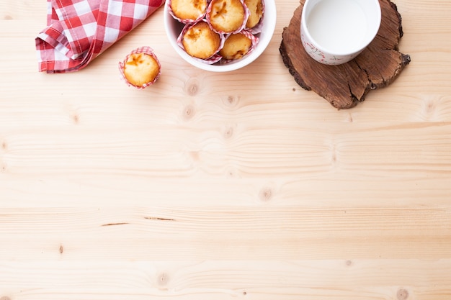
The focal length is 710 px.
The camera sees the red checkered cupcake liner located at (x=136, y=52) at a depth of nine hundred seventeen millimetres.
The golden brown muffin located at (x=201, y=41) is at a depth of eight hundred fifty millimetres.
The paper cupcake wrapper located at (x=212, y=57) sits eight hundred seventy-three millimetres from the camera.
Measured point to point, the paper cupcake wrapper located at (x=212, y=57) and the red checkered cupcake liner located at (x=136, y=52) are one hundred nine millimetres apart.
